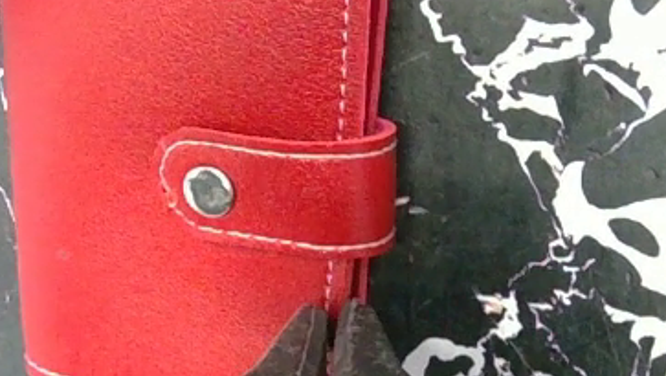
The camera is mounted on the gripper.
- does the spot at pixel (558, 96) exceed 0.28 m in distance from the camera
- no
